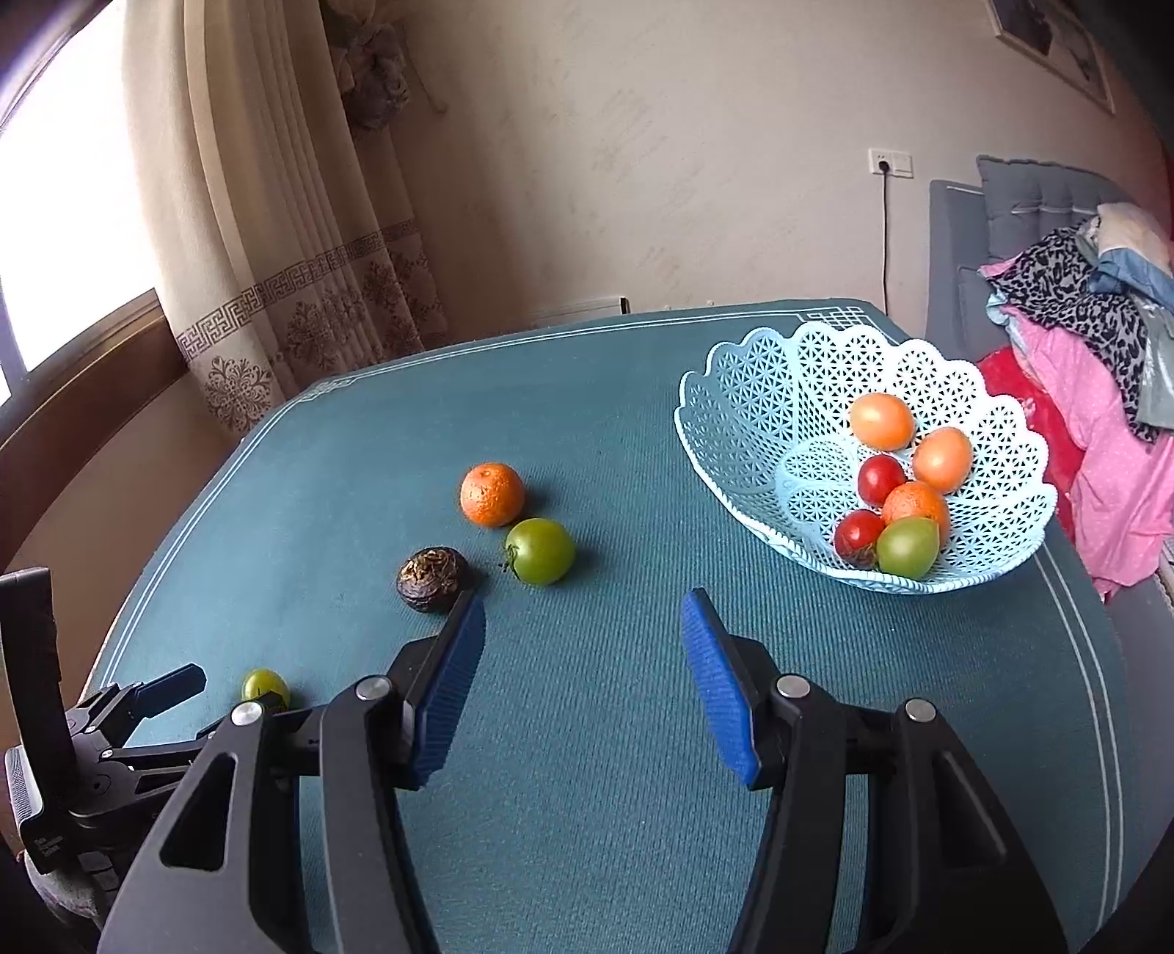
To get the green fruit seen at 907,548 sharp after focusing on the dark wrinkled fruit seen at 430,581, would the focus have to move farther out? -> no
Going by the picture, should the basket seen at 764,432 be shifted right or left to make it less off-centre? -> left
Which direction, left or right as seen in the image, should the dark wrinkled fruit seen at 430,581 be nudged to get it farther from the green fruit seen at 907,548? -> left
